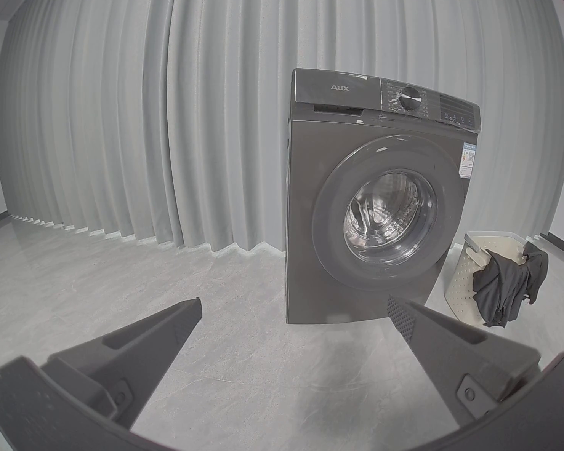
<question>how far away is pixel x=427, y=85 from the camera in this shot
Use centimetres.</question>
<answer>roughly 72.2 cm</answer>
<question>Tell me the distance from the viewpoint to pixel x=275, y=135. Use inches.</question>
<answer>roughly 35.8 in</answer>
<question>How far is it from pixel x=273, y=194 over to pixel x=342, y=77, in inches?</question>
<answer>roughly 28.4 in</answer>
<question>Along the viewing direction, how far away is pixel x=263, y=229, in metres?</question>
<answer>roughly 1.180 m</answer>
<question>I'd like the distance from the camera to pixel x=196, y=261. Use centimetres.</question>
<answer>roughly 111.3 cm</answer>
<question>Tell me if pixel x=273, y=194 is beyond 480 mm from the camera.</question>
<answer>yes</answer>
